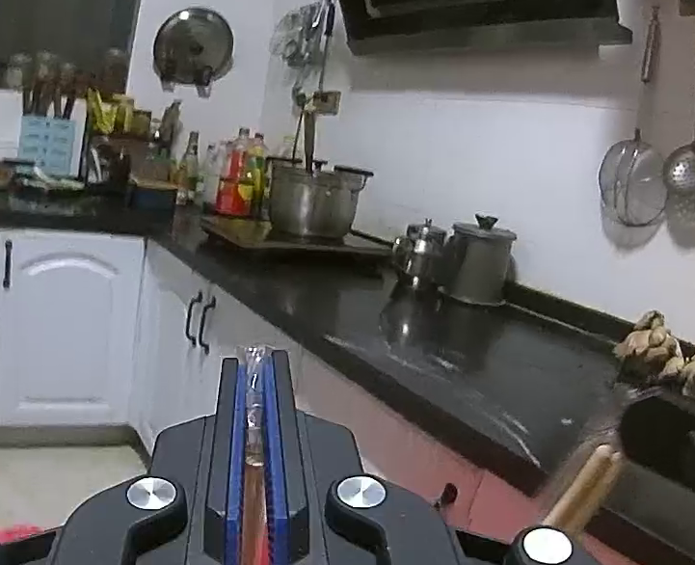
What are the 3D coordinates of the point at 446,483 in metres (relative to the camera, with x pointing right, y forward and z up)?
(0.120, 0.657, -0.231)

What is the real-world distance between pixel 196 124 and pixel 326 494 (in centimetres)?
215.9

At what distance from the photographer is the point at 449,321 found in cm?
102.8

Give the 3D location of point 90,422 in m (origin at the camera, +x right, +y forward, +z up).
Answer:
(-0.747, 1.612, -0.429)

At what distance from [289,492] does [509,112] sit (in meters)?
1.33

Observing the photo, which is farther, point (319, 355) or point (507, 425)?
point (319, 355)

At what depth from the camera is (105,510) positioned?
0.236 ft

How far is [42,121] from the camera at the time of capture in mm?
1769

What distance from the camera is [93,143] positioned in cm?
186.1

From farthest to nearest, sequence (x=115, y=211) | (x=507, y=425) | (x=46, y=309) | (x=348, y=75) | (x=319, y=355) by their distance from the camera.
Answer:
(x=348, y=75)
(x=115, y=211)
(x=46, y=309)
(x=319, y=355)
(x=507, y=425)

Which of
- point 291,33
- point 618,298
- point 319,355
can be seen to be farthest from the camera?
point 291,33

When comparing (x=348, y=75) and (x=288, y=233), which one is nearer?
(x=288, y=233)

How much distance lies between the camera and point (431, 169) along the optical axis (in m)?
1.50

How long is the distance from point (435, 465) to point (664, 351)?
41.9cm

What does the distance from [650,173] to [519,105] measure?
0.39 metres

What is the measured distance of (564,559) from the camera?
6.9cm

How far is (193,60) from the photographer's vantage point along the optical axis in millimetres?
2003

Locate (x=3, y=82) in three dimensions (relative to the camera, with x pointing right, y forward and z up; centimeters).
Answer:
(-116.3, 170.4, 68.3)

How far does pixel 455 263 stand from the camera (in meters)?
1.21

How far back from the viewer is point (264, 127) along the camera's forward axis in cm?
216.6

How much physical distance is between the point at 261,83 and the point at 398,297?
1.37 meters

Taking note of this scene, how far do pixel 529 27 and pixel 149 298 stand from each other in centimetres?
116.0

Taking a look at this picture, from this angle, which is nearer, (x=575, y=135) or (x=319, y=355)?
(x=319, y=355)
